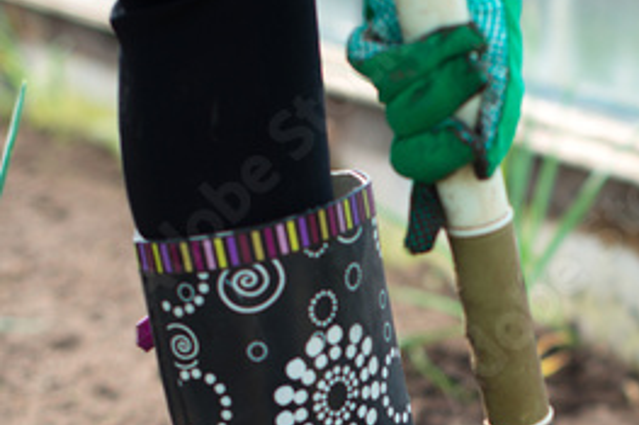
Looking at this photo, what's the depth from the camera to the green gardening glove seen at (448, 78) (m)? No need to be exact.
The range from the camera to the green gardening glove seen at (448, 78) is 1.12 metres.

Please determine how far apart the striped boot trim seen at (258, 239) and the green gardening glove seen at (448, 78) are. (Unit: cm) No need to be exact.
The segment joining the striped boot trim seen at (258, 239) and the green gardening glove seen at (448, 78) has a length of 15 centimetres.

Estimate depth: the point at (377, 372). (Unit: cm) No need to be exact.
The point at (377, 372) appears at a camera distance of 124 centimetres.

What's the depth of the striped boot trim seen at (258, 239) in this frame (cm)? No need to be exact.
The striped boot trim seen at (258, 239) is at a depth of 117 centimetres.

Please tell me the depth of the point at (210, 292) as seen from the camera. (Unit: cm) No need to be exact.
From the lens, the point at (210, 292) is about 118 centimetres away.

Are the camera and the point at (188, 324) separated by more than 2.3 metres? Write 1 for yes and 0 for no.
0

